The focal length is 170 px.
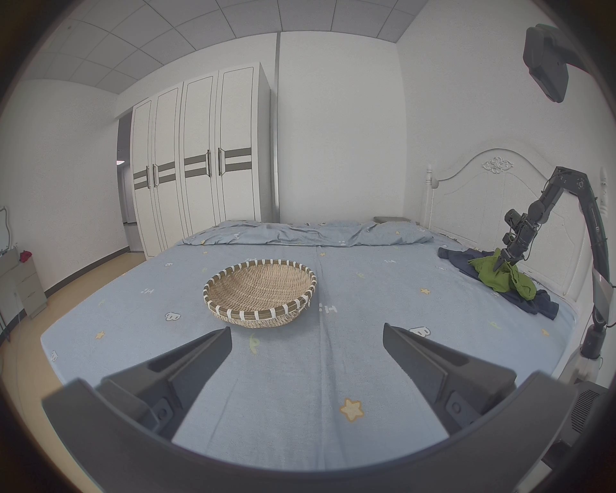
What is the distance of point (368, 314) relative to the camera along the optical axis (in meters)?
0.383

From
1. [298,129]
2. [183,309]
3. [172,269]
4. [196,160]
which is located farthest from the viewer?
[298,129]

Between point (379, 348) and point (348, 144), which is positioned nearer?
point (379, 348)

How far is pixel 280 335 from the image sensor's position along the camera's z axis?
326mm

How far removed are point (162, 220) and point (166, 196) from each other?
0.877 ft

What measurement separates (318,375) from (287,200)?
1.818 metres

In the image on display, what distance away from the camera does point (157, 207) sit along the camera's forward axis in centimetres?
134.6

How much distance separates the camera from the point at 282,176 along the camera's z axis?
1.789 meters

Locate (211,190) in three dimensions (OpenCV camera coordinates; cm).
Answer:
(-86.5, -49.9, 132.2)

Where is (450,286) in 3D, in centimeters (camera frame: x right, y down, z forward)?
(50.3, 14.0, 46.6)

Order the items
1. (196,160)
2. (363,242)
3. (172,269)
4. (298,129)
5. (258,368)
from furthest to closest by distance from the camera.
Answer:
(298,129)
(196,160)
(363,242)
(172,269)
(258,368)

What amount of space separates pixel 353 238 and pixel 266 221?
0.980m

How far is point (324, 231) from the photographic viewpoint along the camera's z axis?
95.3 centimetres

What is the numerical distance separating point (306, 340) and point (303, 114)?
6.838ft

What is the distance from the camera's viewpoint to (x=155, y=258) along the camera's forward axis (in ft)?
2.311

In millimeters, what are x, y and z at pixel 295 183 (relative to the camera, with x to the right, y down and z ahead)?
(-141, -715, 1816)

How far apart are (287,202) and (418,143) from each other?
1.590 metres

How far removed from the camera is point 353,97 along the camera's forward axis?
1.477 m

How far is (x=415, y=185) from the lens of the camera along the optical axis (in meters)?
1.565

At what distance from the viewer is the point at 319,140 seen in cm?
166.6

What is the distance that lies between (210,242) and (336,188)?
143.8 cm

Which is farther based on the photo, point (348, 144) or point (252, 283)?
point (348, 144)

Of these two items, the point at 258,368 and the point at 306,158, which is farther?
the point at 306,158
